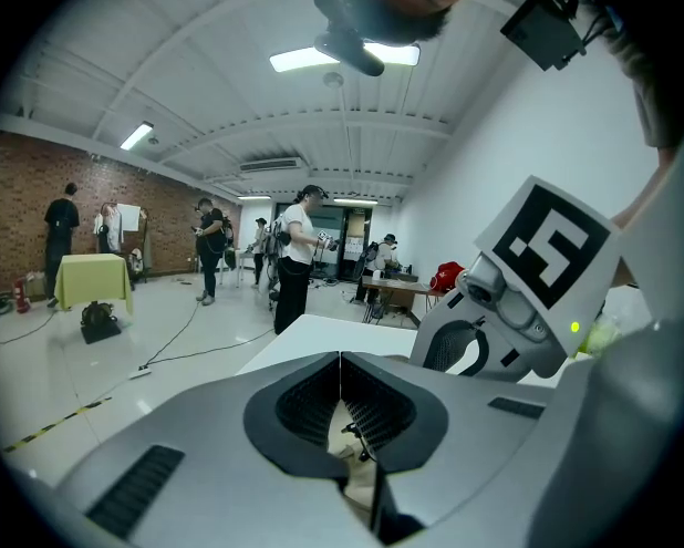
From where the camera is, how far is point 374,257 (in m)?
2.818

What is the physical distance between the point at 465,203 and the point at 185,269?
5850 millimetres

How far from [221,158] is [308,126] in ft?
7.934

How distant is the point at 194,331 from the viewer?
1.438 meters

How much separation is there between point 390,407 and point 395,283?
1583 mm

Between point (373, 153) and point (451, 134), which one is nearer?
point (451, 134)

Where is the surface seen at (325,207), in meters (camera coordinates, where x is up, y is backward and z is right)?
(1.865, -4.510, -0.446)

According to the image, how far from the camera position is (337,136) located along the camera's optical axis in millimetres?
2336

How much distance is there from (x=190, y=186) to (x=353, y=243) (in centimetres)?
465.1

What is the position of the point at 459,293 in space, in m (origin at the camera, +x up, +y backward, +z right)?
(-0.017, -0.129, 0.102)

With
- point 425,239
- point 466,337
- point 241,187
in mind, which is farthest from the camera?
point 241,187

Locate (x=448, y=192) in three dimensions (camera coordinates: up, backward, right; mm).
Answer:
(1067, -1860, 1395)

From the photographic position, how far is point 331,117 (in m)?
1.756

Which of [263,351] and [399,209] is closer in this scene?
[263,351]

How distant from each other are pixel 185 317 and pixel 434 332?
260.8cm

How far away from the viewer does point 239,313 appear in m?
2.116

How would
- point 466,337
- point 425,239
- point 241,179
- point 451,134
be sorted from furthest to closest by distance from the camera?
1. point 241,179
2. point 425,239
3. point 451,134
4. point 466,337

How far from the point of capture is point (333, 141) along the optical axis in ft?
8.078

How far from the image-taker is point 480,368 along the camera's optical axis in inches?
3.75

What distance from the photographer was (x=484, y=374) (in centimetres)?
8.9

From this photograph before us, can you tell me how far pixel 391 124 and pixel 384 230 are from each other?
2922 millimetres

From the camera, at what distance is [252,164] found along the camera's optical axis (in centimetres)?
286.9

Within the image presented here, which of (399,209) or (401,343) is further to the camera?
(399,209)
